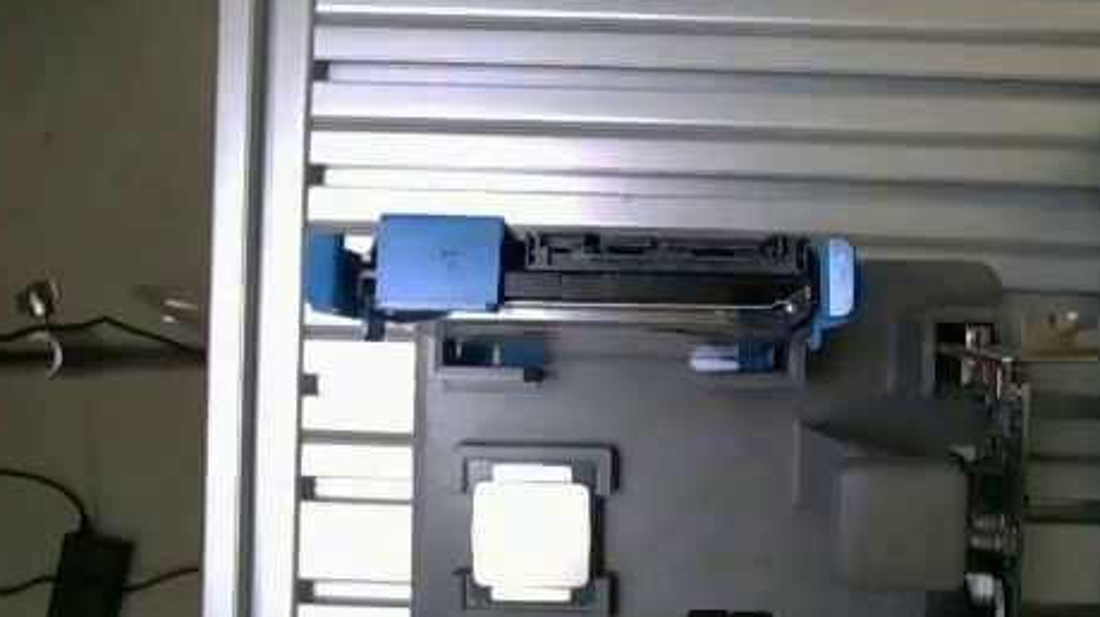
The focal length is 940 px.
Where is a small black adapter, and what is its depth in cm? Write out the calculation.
Position in the image: (92, 558)
Edges: (52, 596), (120, 610)
Span in the image = √((120 - 52)² + (610 - 596)²) = 69 px
Actual span ≈ 9.0 cm
Depth = focal length · actual span / span in the image = 940 · 9.0 / 69 = 122.6 cm
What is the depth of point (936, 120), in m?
0.356
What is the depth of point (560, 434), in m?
0.350
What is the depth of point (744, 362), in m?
0.317
